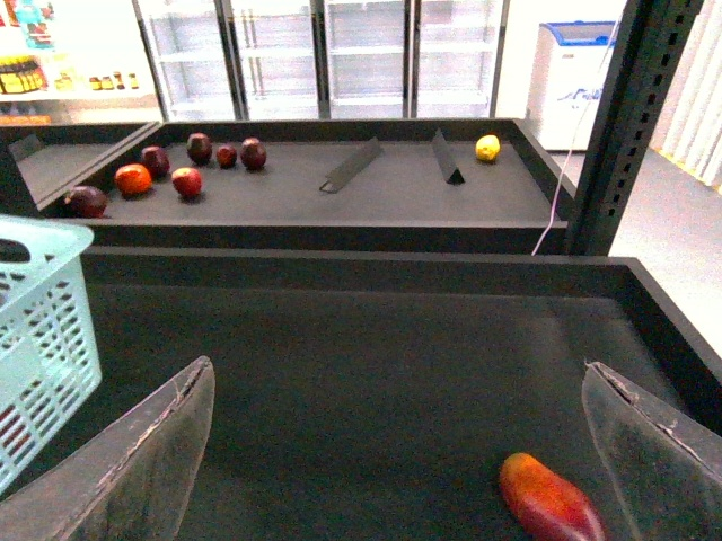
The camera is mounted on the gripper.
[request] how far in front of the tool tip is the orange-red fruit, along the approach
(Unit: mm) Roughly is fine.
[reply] 187 mm
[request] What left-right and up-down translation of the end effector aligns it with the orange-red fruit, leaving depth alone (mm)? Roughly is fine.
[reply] 175 mm to the right, then 335 mm down
